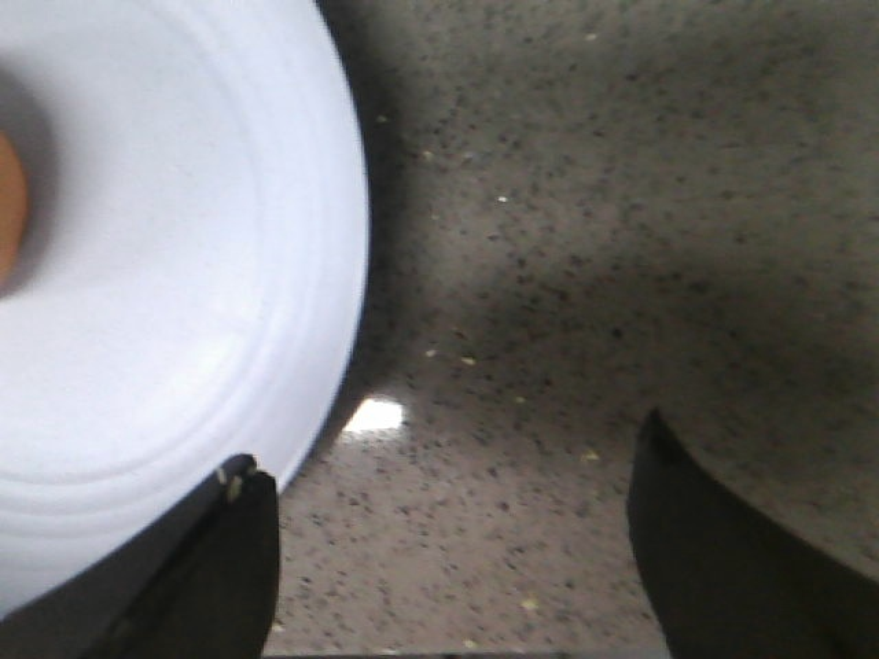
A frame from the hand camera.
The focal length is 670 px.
Query: For a straight-on approach to the plate at pixel column 181, row 298, what lateral and vertical repositioning does the gripper need first (millimeters)? A rough figure will do.
Result: left 80, up 3
Query: Along the gripper's pointing direction, how far is the fingertip plane from the plate at pixel column 181, row 298 (millimeters)? A rough figure will do.
Result: 94
